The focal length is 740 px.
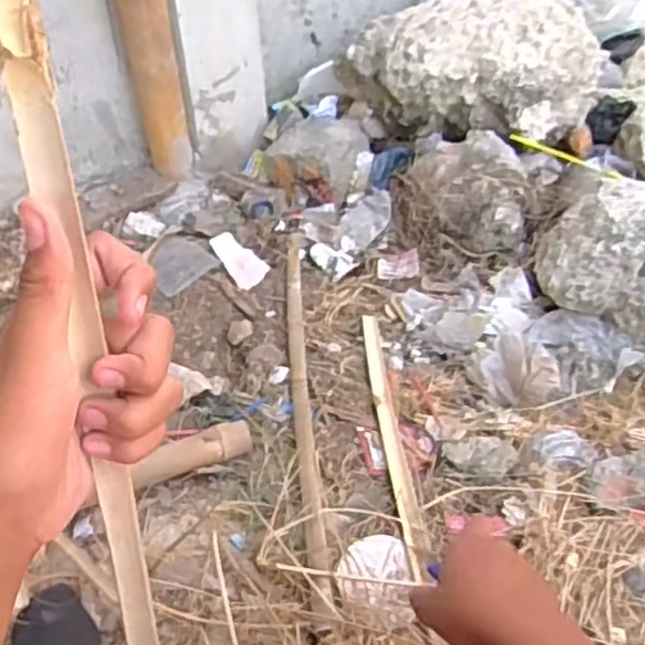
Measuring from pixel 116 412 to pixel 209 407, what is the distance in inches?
32.21

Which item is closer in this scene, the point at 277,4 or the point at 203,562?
the point at 203,562

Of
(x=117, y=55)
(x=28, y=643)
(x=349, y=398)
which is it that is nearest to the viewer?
(x=28, y=643)

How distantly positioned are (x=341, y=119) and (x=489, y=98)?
299 mm

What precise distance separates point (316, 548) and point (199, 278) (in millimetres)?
611

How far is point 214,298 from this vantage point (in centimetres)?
132.8

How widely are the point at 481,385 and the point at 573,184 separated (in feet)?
1.47

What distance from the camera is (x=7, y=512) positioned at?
0.28 metres

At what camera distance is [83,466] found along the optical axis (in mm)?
325

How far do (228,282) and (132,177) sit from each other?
378mm

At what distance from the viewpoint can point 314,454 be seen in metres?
1.03

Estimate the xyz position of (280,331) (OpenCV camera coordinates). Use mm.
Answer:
(-75, 20, 1273)

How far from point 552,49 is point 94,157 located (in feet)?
2.92

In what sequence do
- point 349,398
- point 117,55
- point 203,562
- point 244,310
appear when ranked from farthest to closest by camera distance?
1. point 117,55
2. point 244,310
3. point 349,398
4. point 203,562

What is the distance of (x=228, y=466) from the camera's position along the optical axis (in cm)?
104.5

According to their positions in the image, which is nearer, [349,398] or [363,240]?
[349,398]

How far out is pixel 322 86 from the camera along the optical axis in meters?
1.60

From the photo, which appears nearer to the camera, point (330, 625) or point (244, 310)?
point (330, 625)

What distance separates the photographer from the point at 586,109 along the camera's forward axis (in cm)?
145.4

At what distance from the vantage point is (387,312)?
128.7 cm

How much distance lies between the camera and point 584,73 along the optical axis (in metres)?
1.42

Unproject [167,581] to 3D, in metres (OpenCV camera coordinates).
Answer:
(-0.206, 0.343, 0.927)

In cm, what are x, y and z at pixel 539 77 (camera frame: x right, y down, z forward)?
(36.8, -41.0, 136.7)
